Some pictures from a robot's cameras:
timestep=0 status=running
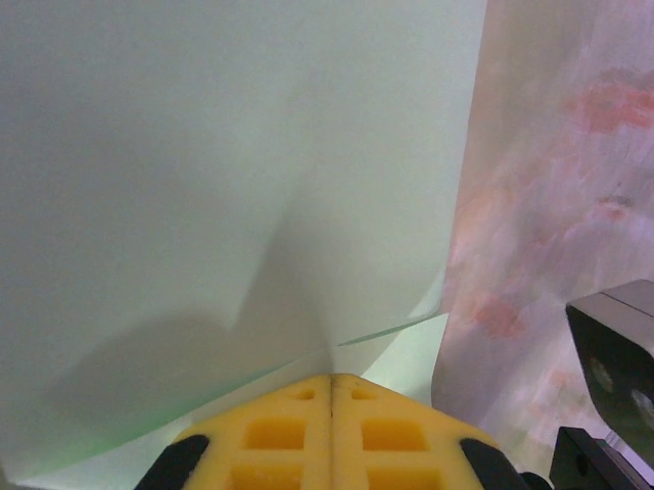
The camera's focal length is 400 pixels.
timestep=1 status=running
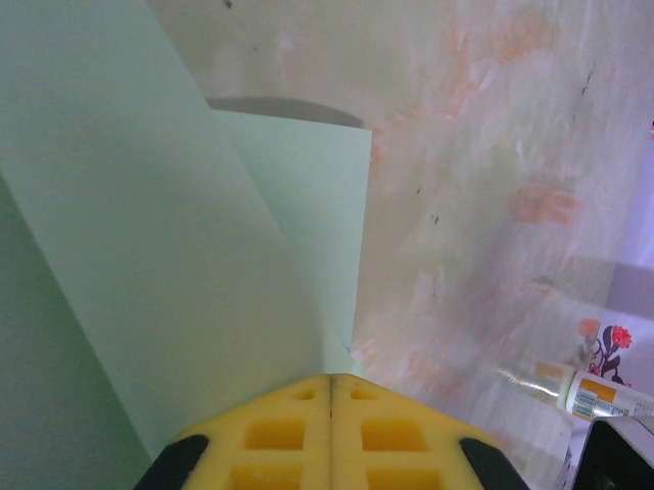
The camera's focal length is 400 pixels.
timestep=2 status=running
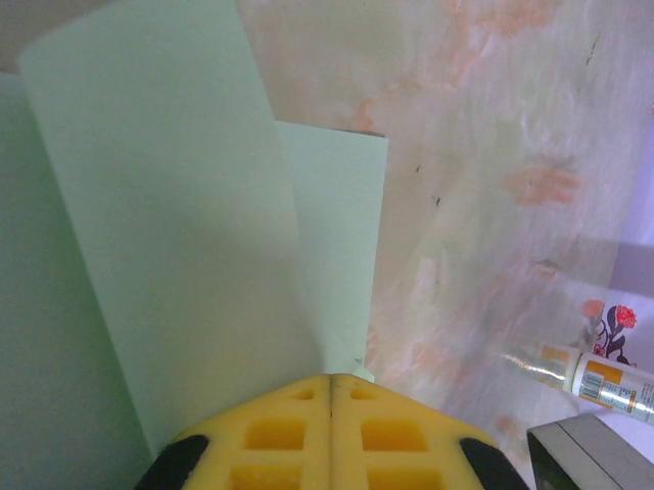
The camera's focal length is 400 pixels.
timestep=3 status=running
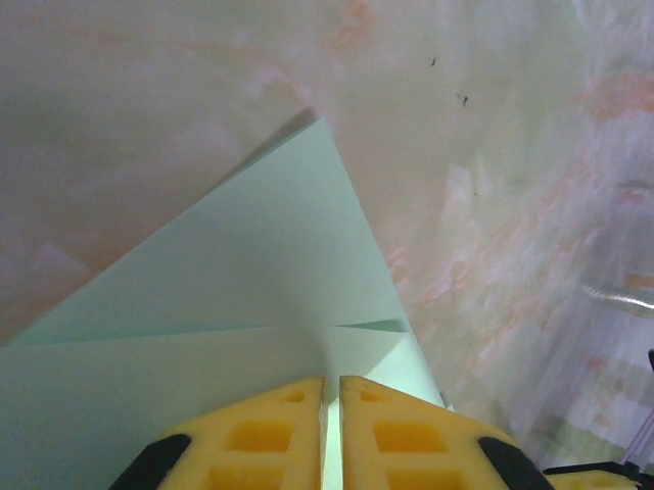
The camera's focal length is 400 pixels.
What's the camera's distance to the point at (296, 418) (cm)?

Somewhere near 7.0 cm.

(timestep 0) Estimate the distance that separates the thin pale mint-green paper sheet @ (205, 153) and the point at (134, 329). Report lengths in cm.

approx 2.9 cm

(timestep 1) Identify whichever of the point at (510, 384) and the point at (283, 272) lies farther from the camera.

The point at (510, 384) is further.

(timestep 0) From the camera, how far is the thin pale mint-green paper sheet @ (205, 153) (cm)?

6.1 cm or so.

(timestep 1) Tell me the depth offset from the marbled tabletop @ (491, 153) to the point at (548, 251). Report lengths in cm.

About 9.4 cm further away.

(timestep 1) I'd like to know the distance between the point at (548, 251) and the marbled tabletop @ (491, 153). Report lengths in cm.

Somewhere around 12.6 cm.

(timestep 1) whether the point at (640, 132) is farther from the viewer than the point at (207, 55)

Yep.

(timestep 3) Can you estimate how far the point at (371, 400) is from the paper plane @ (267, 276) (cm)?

About 3.2 cm apart.

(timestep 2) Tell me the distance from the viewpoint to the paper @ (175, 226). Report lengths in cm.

It's 6.1 cm away.

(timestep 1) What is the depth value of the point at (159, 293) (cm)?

Looks like 6.4 cm.

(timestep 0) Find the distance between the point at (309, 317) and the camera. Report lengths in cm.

8.4 cm, roughly.

